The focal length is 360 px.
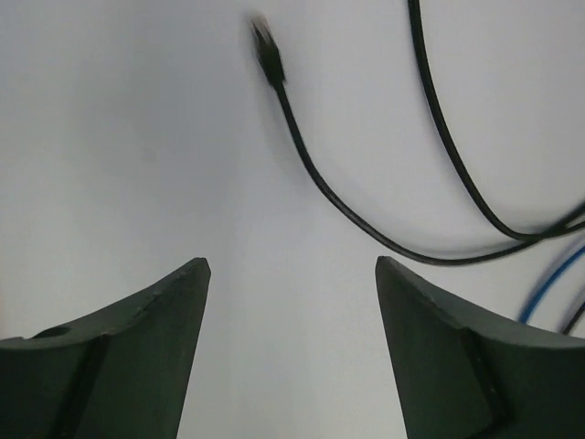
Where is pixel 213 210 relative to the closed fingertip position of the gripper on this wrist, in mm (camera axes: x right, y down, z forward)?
(-55, -26, 98)

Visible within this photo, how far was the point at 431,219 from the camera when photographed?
27.5 centimetres

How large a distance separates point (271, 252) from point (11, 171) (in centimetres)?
17.5

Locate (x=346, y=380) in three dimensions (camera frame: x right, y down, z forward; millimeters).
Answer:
(44, 135, 304)

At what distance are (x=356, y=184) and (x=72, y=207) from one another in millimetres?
193

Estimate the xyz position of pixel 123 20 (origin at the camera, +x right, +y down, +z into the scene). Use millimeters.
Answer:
(-102, -120, 210)

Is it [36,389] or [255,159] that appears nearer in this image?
[36,389]

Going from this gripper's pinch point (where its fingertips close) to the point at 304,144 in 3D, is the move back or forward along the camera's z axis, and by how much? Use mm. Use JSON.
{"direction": "forward", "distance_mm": 96}

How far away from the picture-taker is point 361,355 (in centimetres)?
29.9

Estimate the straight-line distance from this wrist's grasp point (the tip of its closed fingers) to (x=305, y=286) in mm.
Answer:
129

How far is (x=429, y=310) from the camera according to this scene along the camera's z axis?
0.303 ft

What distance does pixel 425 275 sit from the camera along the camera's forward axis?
0.288 metres

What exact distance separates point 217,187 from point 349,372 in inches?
7.46

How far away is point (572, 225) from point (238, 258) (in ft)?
0.911

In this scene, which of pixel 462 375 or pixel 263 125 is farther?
pixel 263 125

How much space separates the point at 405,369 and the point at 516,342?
0.056 metres

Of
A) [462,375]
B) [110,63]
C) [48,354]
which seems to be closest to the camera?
[48,354]

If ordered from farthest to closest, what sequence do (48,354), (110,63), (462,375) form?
(110,63) > (462,375) > (48,354)

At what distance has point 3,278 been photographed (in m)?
0.238

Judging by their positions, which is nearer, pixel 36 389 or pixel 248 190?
pixel 36 389

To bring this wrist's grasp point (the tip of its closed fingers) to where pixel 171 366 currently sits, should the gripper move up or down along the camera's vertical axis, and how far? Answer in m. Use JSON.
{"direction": "down", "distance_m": 0.025}

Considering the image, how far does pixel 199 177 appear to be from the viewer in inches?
9.47

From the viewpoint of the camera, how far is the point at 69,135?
22.2cm

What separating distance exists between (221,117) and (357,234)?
12.8 cm

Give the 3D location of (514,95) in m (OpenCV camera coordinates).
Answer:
(0.160, -0.093, 0.259)

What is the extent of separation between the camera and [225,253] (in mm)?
257

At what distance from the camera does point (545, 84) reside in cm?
26.1
